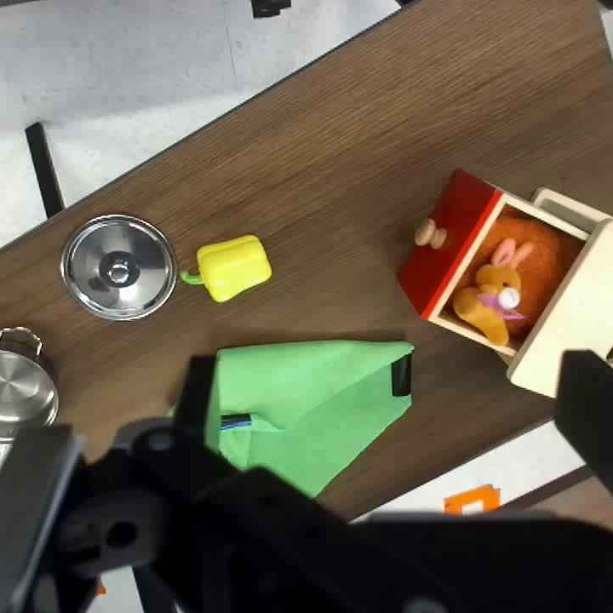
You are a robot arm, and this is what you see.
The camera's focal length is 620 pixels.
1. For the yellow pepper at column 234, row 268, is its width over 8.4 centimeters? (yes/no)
no
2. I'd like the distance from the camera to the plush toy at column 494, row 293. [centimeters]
45.3 centimeters
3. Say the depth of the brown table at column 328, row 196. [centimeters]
55.0 centimeters
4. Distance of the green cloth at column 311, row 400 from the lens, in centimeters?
60.9 centimeters
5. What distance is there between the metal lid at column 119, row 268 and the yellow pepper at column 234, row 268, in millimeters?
105 millimeters
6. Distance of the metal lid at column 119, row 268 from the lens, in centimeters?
55.9 centimeters
